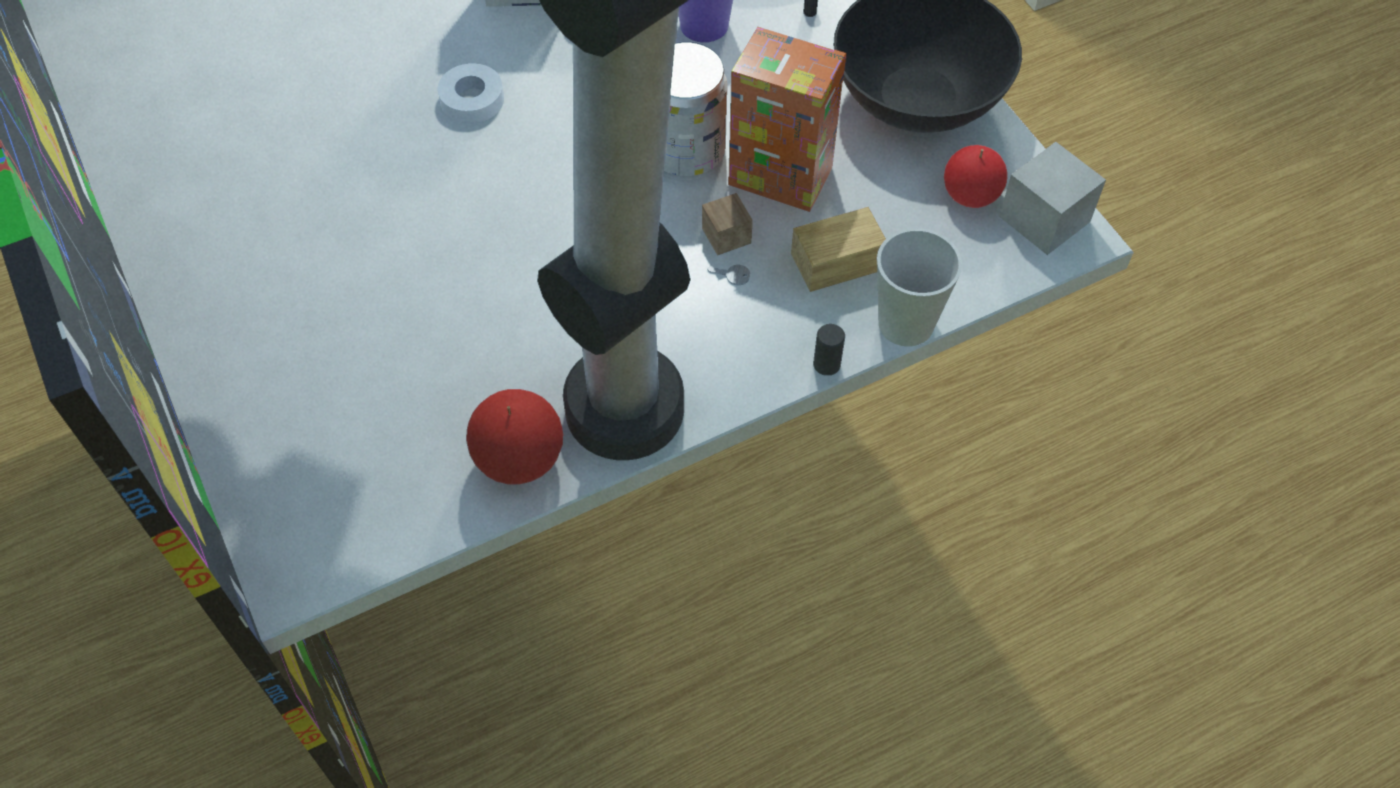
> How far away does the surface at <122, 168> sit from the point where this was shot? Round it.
1.4 metres
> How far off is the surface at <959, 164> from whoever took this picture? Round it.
1.4 metres
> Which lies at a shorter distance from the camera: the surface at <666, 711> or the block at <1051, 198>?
the block at <1051, 198>
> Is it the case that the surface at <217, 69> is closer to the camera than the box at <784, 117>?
nope
